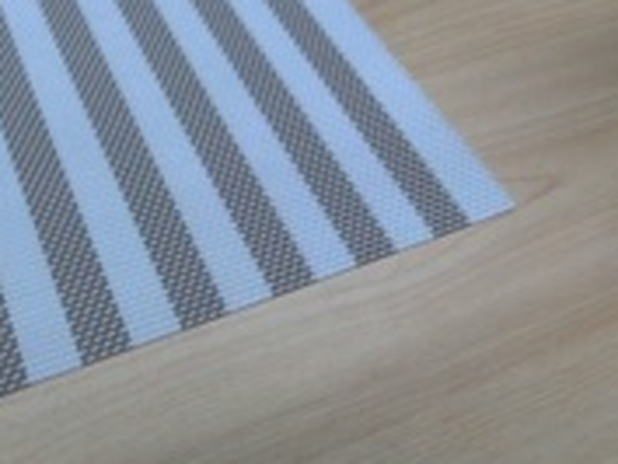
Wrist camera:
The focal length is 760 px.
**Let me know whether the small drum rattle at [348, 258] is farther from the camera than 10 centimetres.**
Can't see any small drum rattle

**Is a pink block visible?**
Nope

